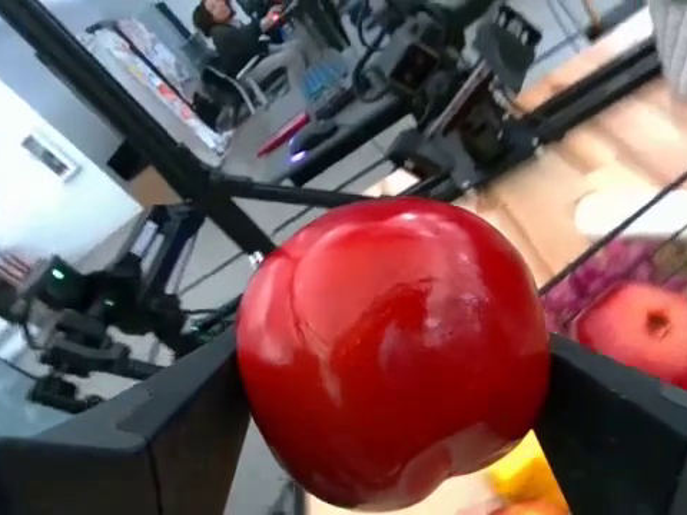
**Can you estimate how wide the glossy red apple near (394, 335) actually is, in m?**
Approx. 0.055 m

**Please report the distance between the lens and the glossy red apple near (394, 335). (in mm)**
Approx. 73 mm

